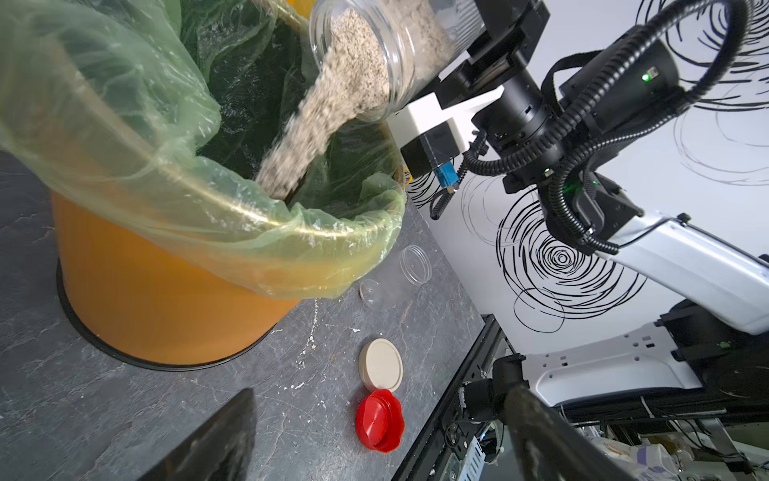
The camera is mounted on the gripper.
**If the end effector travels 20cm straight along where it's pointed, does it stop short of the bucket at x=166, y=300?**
No.

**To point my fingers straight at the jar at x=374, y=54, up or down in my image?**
I'd say up.

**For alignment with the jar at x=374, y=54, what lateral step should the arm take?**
I'd say 0.5cm left.

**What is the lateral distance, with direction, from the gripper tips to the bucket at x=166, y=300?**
Something like 14.6cm left.

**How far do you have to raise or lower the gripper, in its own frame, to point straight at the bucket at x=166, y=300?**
It's 2.6cm down.

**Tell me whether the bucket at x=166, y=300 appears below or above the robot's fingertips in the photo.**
The bucket at x=166, y=300 appears above the robot's fingertips in the photo.

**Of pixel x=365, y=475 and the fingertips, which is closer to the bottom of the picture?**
Pixel x=365, y=475 is closer to the bottom edge than the fingertips.

